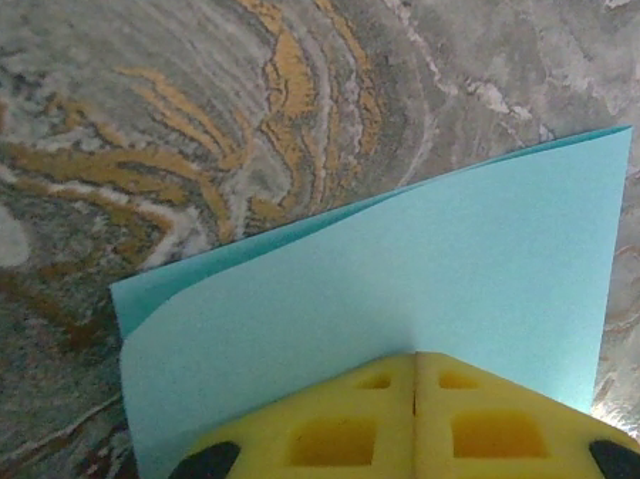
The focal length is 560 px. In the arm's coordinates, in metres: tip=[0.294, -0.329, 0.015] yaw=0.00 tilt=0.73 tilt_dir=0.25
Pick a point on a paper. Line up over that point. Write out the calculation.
Paper: pixel (478, 263)
Spot straight below the gripper: (406, 382)
Offset right in the picture ≈ 0.016 m
Offset up in the picture ≈ 0.018 m
Picture right, in the arm's axes = (cos(yaw), sin(yaw)) = (cos(0.00), sin(0.00)) = (1.000, 0.000)
Picture up, in the arm's axes = (-sin(yaw), cos(yaw)) = (0.000, 1.000)
Move = offset right * picture right + offset up * picture up = 0.016 * (1.000, 0.000) + 0.018 * (0.000, 1.000) = (0.016, 0.018) m
Target = tip + move = (0.294, -0.329) + (0.016, 0.018) = (0.310, -0.311) m
Length of the move = sqrt(0.016^2 + 0.018^2) = 0.024 m
Lined up to begin with (within 0.02 m)? 0.024 >= 0.02, so no
